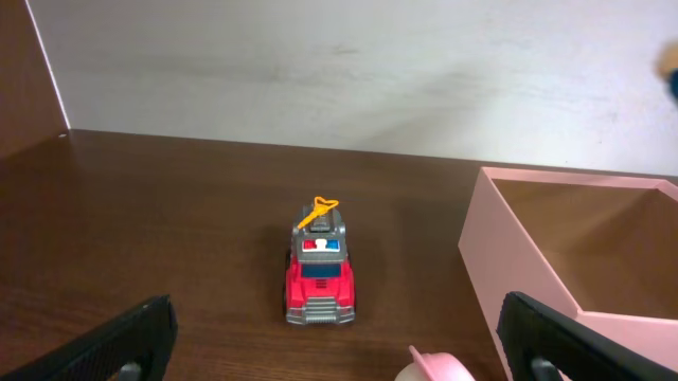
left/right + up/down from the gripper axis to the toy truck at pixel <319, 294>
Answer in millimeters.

left by 17, down by 125

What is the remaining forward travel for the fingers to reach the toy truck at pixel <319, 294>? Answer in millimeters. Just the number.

142

